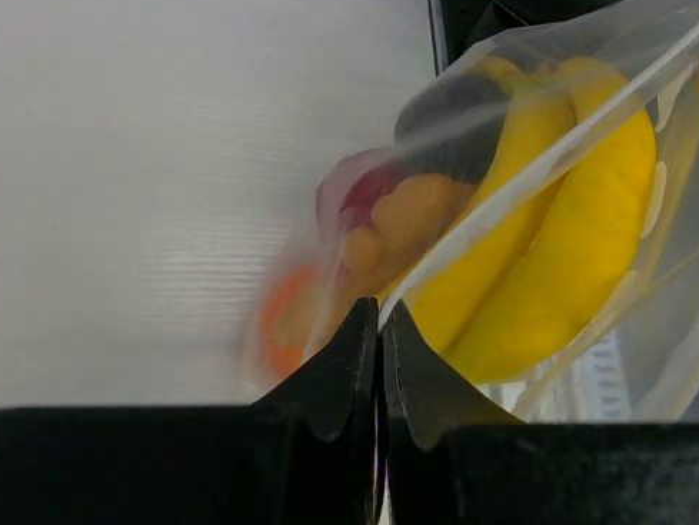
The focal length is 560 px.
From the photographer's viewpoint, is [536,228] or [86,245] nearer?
[536,228]

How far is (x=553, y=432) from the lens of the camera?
0.033m

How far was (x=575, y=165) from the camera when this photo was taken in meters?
0.187

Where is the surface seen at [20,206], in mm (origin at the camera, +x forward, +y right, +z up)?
(323, -187, 32)

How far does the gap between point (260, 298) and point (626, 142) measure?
0.234 m

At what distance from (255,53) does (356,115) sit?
0.086 meters

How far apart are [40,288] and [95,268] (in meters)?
0.029

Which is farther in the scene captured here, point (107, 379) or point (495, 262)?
point (107, 379)

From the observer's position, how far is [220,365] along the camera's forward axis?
1.088 ft

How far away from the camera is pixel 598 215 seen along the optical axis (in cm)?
18.2

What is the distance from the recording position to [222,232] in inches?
14.03

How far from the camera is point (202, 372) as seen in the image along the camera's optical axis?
1.073 feet

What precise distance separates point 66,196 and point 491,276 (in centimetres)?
26.0

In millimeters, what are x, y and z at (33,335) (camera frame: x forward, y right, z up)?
(306, -169, -39)

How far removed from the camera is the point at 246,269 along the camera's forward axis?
0.354 meters

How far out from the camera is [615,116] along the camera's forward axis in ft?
0.588

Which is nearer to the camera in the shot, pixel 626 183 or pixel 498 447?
pixel 498 447
